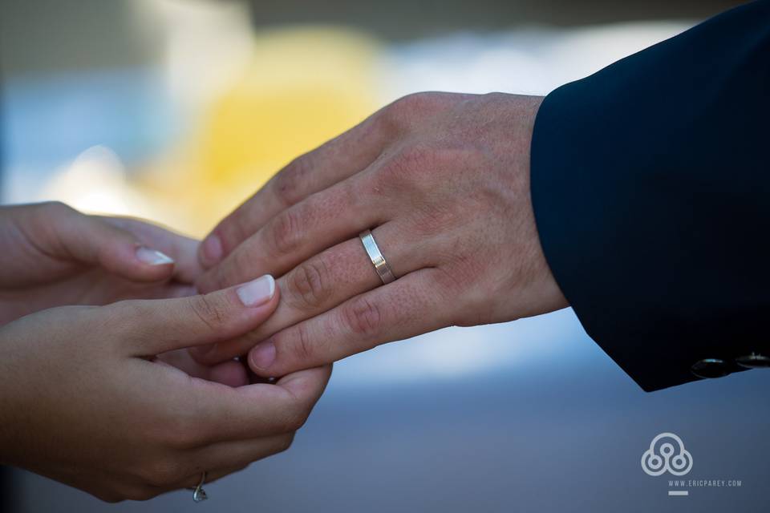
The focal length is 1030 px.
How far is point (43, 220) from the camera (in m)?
0.435
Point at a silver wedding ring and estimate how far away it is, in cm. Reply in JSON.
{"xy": [376, 257], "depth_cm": 37.2}
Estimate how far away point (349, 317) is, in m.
0.375
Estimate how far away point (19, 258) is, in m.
0.440
